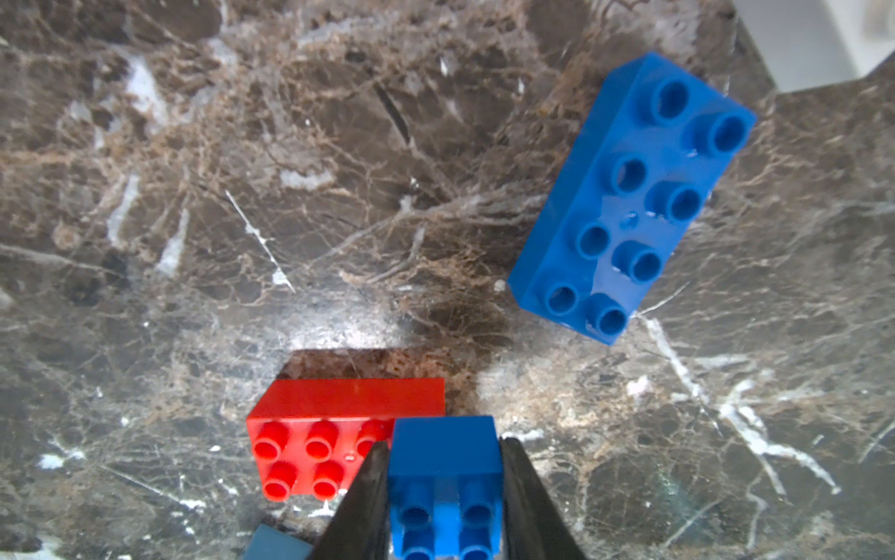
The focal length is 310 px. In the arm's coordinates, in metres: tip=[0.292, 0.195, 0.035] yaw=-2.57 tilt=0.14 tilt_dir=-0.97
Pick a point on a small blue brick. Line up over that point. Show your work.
Small blue brick: at (445, 444)
Spot straight below the gripper: (448, 457)
Error right in the picture ≈ 0.000 m
Error up in the picture ≈ 0.009 m
Picture right, in the arm's axes = (cos(yaw), sin(yaw)) = (cos(-2.57), sin(-2.57)) = (-0.841, -0.541)
Picture up, in the arm's axes = (-sin(yaw), cos(yaw)) = (0.541, -0.841)
Move = error right × picture right + error up × picture up = 0.000 × (-0.841, -0.541) + 0.009 × (0.541, -0.841) = (0.005, -0.008) m
New position = tip + move = (0.292, 0.195) + (0.005, -0.008) = (0.297, 0.187) m
Length of the move = √(0.005² + (-0.008)²) = 0.009 m
Lined up already (within 0.02 m)? 0.009 < 0.02, so yes
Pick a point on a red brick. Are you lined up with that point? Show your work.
Red brick: at (338, 408)
Spot straight below the gripper: (448, 457)
Error right in the picture ≈ -0.036 m
Error up in the picture ≈ 0.007 m
Picture right, in the arm's axes = (cos(yaw), sin(yaw)) = (cos(-2.57), sin(-2.57)) = (-0.841, -0.541)
Picture up, in the arm's axes = (-sin(yaw), cos(yaw)) = (0.541, -0.841)
Move = error right × picture right + error up × picture up = -0.036 × (-0.841, -0.541) + 0.007 × (0.541, -0.841) = (0.034, 0.014) m
New position = tip + move = (0.292, 0.195) + (0.034, 0.014) = (0.326, 0.209) m
Length of the move = √(0.034² + 0.014²) = 0.037 m
Lined up (within 0.02 m)? 0.037 ≥ 0.02, so no
